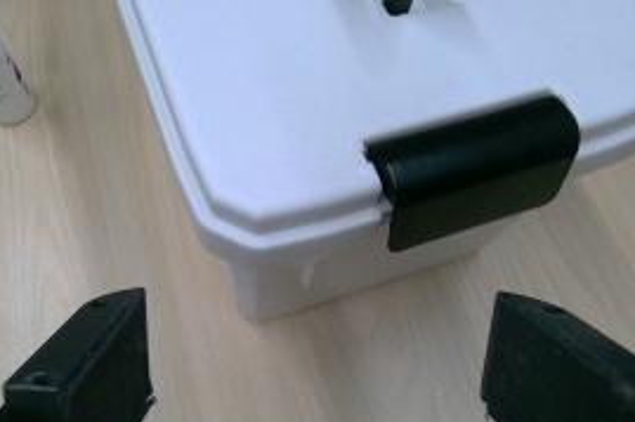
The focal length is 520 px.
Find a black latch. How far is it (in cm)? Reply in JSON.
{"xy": [478, 170], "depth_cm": 15.8}
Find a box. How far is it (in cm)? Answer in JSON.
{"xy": [371, 130], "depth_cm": 16.0}
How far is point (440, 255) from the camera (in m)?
0.280
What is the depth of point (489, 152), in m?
0.159
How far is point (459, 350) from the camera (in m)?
0.290
